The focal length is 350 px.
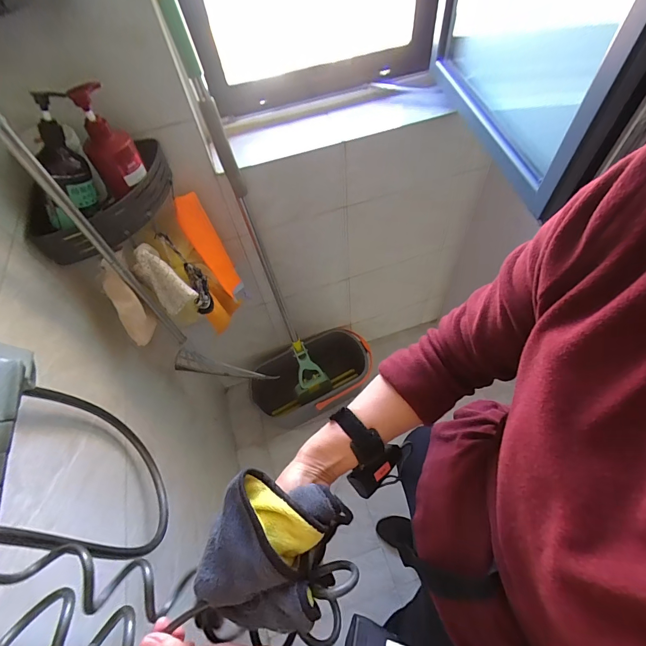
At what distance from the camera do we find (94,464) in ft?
1.761

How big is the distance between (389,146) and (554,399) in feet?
2.554

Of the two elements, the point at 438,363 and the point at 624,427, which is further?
the point at 438,363

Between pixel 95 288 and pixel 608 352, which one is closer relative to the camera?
pixel 608 352

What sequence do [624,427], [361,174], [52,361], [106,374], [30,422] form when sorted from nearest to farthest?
[624,427]
[30,422]
[52,361]
[106,374]
[361,174]

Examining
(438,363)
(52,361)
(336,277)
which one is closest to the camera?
(438,363)

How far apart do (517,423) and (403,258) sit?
98.8 cm

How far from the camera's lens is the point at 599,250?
0.206m

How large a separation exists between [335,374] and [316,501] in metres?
1.014

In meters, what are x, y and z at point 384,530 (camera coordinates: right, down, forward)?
(0.199, 0.670, 1.132)

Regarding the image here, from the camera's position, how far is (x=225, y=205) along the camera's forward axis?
2.663ft

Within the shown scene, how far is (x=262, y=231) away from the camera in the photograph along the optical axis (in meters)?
0.892

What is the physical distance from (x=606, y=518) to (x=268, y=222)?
2.729ft

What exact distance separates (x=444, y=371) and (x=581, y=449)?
17.8 centimetres

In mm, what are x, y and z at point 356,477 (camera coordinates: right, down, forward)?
(39, 180, 408)

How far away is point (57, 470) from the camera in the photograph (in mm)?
461

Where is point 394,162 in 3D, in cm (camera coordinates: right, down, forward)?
(17.6, -39.4, 86.1)

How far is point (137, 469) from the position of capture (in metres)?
0.627

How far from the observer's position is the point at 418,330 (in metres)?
1.541

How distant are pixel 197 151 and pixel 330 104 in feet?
1.214

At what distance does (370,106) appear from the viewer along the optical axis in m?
0.904

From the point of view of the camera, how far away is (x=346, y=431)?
38.9cm

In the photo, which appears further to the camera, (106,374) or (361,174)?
(361,174)
